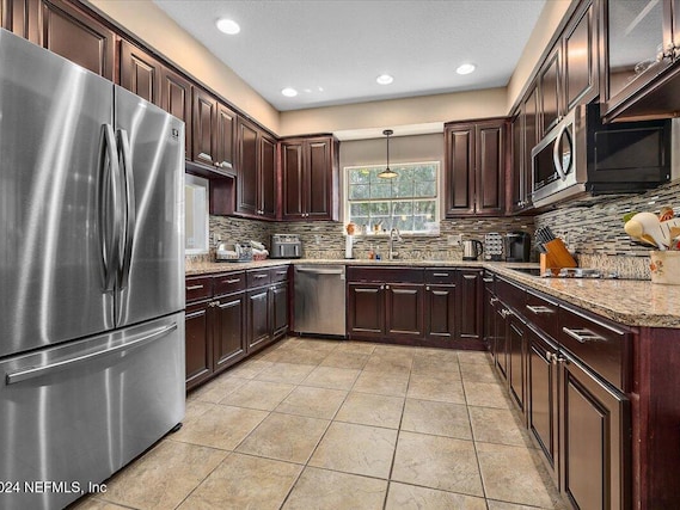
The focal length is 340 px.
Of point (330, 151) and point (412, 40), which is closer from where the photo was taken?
point (412, 40)

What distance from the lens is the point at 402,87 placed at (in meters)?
3.78

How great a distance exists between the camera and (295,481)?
1.57 metres

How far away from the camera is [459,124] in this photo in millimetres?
3787

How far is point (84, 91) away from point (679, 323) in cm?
221

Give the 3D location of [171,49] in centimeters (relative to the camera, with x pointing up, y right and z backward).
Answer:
(163, -132, -273)

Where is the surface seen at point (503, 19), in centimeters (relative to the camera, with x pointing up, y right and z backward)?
(188, 131, -262)

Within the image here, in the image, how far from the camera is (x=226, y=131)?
3.42m

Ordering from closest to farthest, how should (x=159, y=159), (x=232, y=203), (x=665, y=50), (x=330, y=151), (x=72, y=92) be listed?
1. (x=665, y=50)
2. (x=72, y=92)
3. (x=159, y=159)
4. (x=232, y=203)
5. (x=330, y=151)

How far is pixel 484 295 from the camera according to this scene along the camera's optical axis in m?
3.35

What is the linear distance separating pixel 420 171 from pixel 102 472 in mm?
4111

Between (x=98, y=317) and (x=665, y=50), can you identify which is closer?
(x=665, y=50)

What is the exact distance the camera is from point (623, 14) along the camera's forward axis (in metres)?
1.50

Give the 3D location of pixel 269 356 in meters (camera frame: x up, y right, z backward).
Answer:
(-1.01, -0.69, -3.39)

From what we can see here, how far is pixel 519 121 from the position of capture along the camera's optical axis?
10.7 feet

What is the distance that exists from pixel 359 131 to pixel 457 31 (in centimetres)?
169

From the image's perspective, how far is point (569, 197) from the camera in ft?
6.80

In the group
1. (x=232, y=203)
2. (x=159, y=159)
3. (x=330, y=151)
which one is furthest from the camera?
(x=330, y=151)

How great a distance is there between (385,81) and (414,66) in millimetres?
410

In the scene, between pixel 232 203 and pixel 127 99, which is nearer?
pixel 127 99

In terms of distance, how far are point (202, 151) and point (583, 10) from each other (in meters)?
2.92

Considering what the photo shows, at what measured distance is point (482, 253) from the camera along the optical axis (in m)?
3.95

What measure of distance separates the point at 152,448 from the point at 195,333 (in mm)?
795
